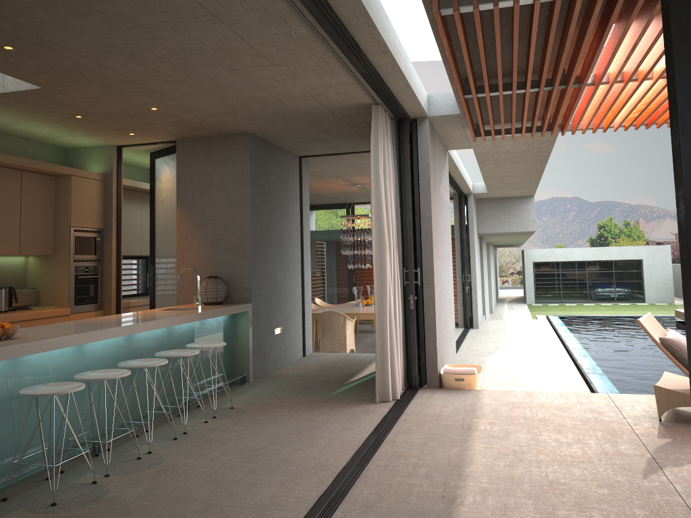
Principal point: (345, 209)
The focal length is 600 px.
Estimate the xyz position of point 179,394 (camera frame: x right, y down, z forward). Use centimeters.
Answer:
(-160, 179, 575)

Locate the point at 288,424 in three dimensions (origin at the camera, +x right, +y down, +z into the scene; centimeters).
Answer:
(-48, 182, 504)

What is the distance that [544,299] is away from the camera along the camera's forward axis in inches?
1192

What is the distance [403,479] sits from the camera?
376 cm

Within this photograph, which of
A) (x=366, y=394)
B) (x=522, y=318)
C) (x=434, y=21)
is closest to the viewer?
(x=434, y=21)

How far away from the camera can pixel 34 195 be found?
22.5 ft

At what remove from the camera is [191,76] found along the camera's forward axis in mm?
5037

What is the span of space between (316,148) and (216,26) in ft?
14.3

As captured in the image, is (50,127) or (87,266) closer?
(50,127)

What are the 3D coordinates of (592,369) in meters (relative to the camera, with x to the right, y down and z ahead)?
(3.67, 2.38, 8.86)

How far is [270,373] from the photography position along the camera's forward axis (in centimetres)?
743

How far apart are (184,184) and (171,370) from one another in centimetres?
258

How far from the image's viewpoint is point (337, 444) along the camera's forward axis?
4.45 metres

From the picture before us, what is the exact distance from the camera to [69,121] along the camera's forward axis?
21.2 ft

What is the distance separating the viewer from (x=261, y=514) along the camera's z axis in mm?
3236

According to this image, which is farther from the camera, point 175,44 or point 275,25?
point 175,44

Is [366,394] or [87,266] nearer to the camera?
[366,394]

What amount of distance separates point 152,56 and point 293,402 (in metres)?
3.45

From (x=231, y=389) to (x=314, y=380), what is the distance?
3.15ft

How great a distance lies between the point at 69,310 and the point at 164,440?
9.78 ft

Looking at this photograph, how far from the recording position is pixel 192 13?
3.78m

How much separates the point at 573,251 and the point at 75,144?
27.0 m

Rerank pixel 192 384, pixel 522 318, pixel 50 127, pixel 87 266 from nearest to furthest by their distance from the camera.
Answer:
pixel 192 384 < pixel 50 127 < pixel 87 266 < pixel 522 318
